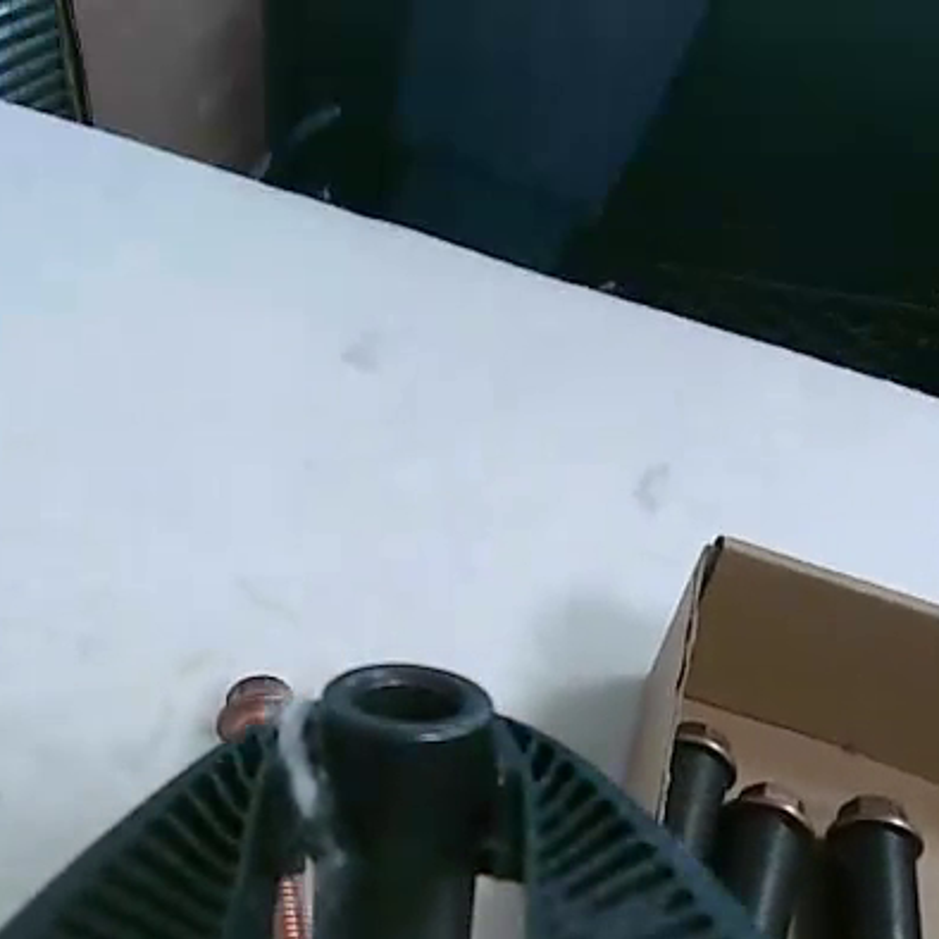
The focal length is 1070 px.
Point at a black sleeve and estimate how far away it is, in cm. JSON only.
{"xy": [399, 840], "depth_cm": 11.9}
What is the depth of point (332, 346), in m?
0.352
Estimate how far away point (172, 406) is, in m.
0.312
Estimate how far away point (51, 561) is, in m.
0.258
